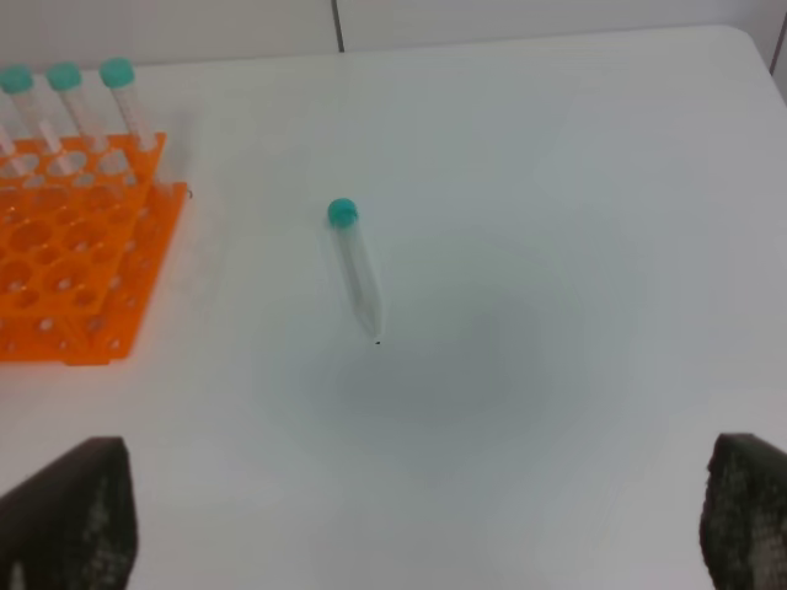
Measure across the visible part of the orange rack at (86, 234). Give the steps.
Real size ≈ 14.2 cm
Edge pixels: (93, 154), (93, 364)
Size in pixels = 364 − 154 = 210 px
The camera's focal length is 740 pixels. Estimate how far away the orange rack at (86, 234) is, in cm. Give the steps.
Depth = focal length × real size ÷ size in pixels = 740 × 14.2 ÷ 210 = 50.0 cm
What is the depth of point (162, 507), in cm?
41.1
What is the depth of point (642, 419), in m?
0.419
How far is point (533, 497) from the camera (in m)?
0.395
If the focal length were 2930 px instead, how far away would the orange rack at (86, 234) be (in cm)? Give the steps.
Depth = focal length × real size ÷ size in pixels = 2930 × 14.2 ÷ 210 = 198.1 cm
